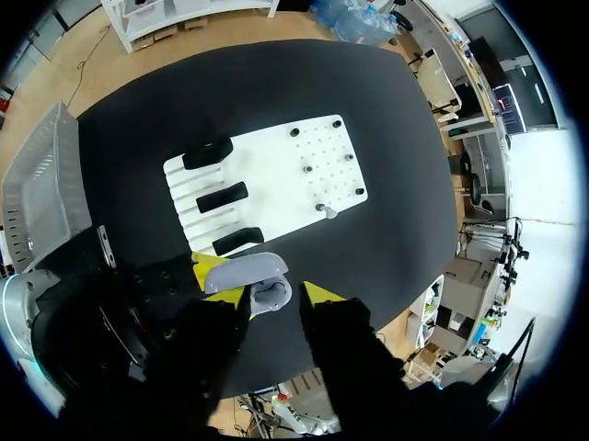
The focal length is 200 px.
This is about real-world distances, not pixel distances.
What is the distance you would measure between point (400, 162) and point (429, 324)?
6.036ft

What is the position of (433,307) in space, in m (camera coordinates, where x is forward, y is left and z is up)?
(1.208, -1.351, -0.839)

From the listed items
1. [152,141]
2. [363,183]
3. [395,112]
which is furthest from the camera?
[395,112]

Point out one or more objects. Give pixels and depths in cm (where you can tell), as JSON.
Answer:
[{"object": "grey earbud case", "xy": [271, 295], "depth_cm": 10.4}, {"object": "small earbud", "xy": [324, 209], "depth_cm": 27.7}, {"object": "pale box", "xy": [41, 201]}]

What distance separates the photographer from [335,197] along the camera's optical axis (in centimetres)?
30.2

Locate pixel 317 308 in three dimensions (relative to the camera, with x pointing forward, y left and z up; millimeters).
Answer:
(81, -16, -43)

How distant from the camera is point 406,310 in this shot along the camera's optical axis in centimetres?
131.7

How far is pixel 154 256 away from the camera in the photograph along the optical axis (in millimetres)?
239

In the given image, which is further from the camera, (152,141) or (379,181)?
(379,181)

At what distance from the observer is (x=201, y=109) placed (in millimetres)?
245

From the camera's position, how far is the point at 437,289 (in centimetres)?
120.4

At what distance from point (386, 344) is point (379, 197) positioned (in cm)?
172.5

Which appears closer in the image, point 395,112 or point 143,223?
point 143,223

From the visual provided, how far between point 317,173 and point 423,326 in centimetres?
185.2

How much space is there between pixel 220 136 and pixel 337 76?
25.4 centimetres

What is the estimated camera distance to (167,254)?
0.803 feet

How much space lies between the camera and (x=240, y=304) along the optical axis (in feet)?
0.286

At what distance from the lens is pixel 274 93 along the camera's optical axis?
0.891 feet
